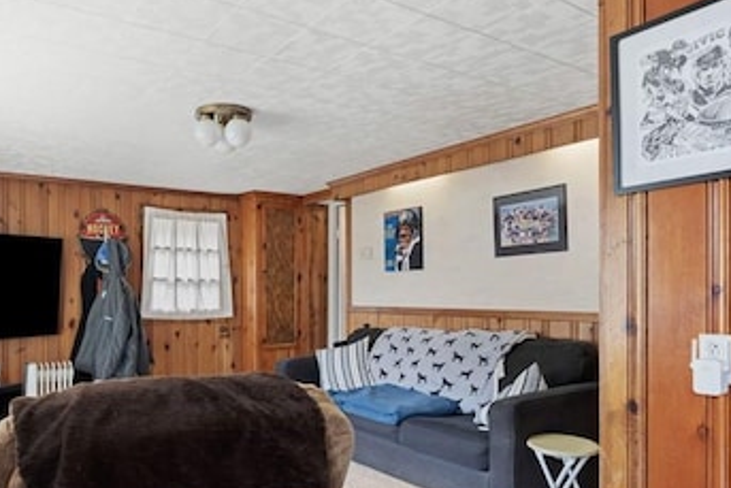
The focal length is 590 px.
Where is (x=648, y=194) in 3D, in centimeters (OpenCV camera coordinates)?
(74, -12, 175)

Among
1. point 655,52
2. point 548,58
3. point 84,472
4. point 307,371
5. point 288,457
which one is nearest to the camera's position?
point 84,472

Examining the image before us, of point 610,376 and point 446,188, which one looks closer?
point 610,376

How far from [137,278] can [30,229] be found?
3.62ft

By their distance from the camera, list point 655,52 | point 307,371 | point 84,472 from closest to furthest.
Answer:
point 84,472 < point 655,52 < point 307,371

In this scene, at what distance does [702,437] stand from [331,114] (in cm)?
265

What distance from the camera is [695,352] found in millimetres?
1615

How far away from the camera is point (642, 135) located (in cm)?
173

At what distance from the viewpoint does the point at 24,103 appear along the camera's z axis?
314cm

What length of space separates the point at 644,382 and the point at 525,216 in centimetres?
267

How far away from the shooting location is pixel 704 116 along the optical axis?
5.29 ft

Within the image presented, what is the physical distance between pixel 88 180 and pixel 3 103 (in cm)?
228

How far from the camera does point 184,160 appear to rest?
4699mm

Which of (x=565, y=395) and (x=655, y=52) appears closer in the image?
(x=655, y=52)

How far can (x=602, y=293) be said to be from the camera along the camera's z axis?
1.85 m

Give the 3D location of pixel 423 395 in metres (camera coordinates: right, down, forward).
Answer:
(0.37, 1.05, 4.09)

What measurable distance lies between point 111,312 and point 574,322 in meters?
3.47

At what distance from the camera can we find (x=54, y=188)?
5203 millimetres

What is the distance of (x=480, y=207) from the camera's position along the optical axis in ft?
15.2

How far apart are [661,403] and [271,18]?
188cm

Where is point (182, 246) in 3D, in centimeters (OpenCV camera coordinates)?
(-192, 3, 593)

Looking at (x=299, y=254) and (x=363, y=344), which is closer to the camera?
(x=363, y=344)

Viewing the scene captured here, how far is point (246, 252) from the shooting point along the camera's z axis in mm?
6333
